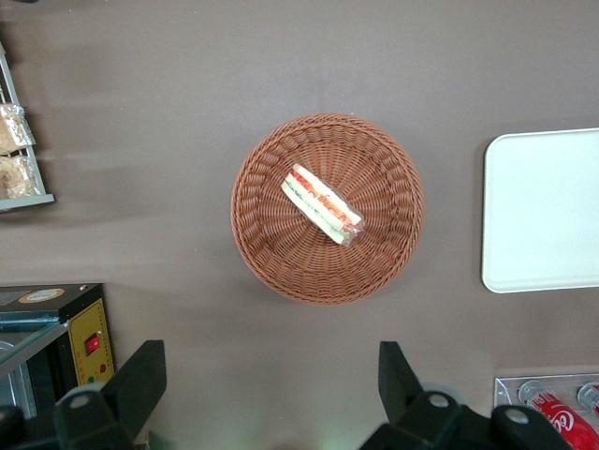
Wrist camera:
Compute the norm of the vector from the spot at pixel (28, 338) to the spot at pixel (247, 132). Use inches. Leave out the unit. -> 16.7
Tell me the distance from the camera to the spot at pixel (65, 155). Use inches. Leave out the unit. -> 23.3
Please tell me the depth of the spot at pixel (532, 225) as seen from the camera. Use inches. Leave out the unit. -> 23.8
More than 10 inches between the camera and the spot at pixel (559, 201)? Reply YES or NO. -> YES
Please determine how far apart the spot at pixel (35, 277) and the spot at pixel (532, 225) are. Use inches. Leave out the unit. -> 33.8
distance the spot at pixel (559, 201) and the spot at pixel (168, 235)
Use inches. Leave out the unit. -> 25.8
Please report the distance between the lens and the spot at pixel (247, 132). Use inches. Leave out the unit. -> 22.9
